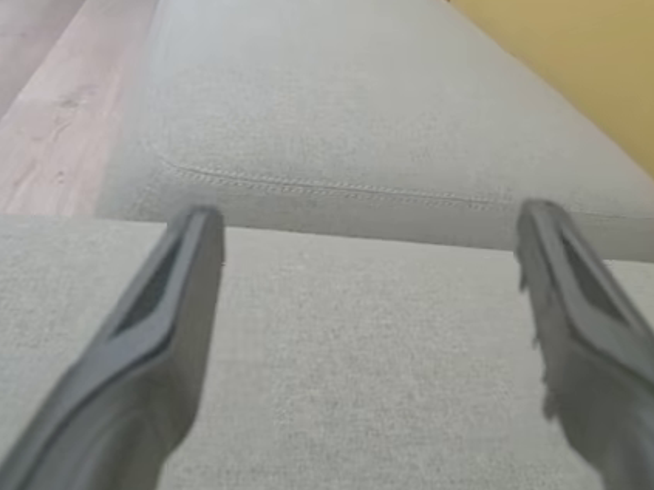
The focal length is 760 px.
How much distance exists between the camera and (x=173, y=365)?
3.32 inches

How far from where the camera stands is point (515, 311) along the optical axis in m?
0.43

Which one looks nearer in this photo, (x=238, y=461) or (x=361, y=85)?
(x=238, y=461)

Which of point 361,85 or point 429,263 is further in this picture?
point 361,85

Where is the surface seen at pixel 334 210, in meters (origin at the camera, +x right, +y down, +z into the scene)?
(0.007, -0.030, 0.642)

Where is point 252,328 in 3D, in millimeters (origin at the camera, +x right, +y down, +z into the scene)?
(-36, 40, 380)

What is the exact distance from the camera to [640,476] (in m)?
0.07

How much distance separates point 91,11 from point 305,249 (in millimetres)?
1904

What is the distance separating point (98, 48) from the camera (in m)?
1.87

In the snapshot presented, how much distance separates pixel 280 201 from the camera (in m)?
0.63

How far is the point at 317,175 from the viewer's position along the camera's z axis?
64.7 centimetres

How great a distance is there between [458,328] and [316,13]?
726 mm

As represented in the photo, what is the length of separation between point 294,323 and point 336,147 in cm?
31.3

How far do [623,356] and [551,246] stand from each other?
0.02m

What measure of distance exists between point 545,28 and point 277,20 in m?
0.46

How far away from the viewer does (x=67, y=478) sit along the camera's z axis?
0.07 metres

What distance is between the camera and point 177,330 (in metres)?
0.09

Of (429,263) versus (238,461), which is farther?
(429,263)

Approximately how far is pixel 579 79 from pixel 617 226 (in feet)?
1.31

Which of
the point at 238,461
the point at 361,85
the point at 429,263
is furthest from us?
the point at 361,85

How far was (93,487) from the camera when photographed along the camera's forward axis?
70 millimetres

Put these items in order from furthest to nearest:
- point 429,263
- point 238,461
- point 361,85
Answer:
point 361,85
point 429,263
point 238,461

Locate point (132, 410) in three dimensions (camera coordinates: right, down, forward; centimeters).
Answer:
(-1.9, 1.6, 7.8)
